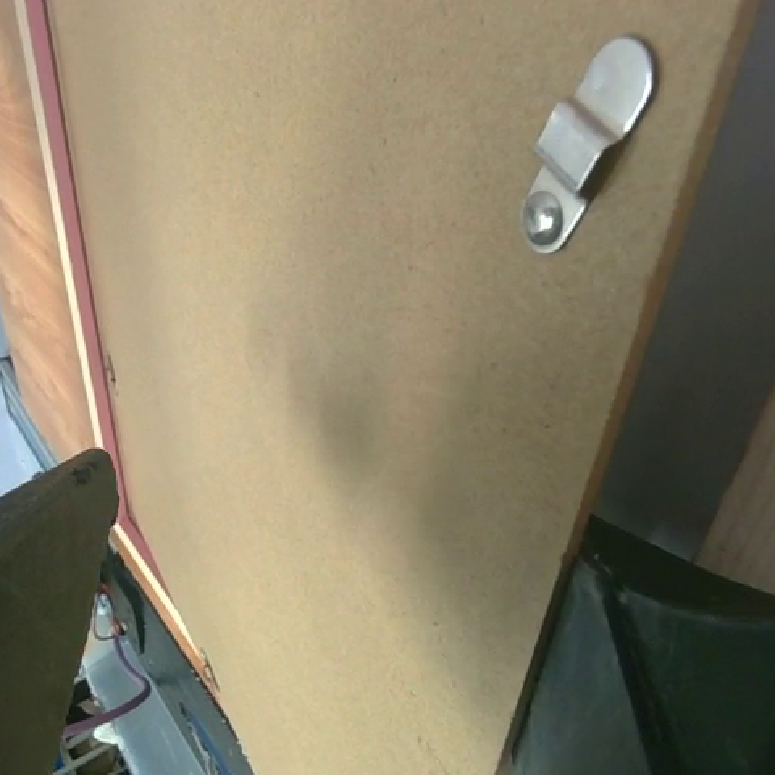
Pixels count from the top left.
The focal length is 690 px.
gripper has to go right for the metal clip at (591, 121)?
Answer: yep
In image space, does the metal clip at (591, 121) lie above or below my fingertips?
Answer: above
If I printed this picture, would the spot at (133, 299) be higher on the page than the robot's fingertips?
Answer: yep
